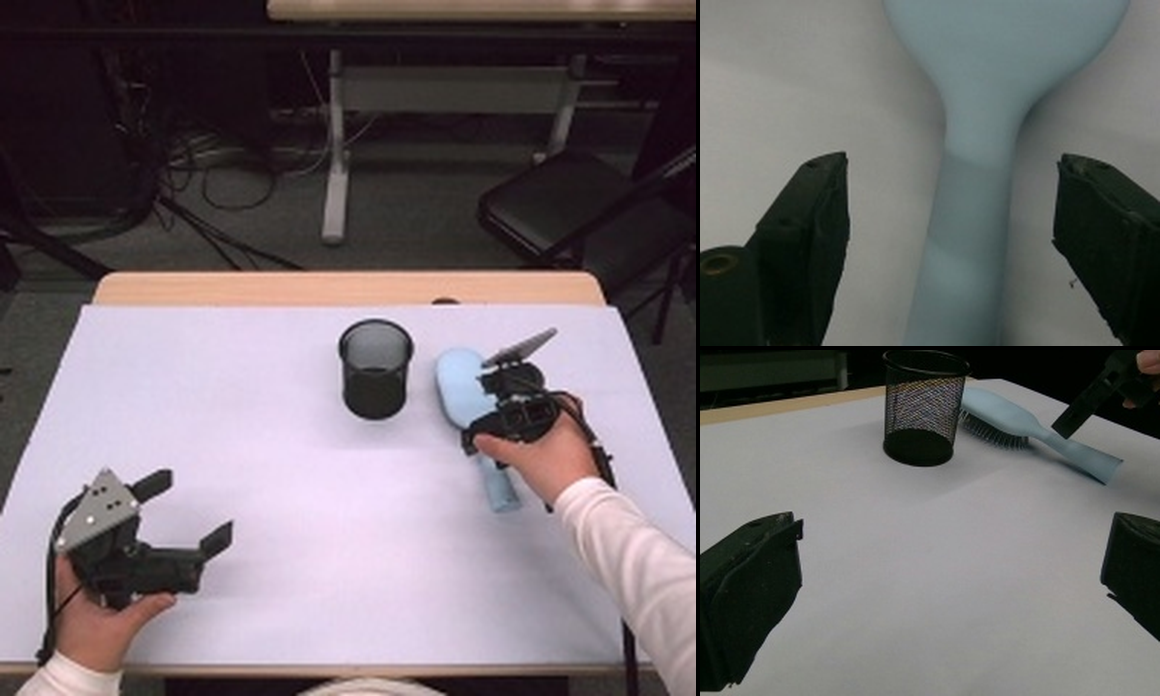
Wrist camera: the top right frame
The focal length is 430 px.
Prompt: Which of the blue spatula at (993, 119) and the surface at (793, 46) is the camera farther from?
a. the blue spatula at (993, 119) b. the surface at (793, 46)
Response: b

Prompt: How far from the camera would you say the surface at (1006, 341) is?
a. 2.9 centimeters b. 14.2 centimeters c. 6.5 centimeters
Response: b

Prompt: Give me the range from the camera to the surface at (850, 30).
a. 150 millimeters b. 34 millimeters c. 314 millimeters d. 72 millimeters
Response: a

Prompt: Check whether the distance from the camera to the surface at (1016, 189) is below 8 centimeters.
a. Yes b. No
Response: b

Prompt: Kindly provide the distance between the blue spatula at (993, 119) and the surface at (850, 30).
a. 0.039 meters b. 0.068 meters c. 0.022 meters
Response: b

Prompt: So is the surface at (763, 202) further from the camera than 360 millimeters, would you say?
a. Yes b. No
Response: b

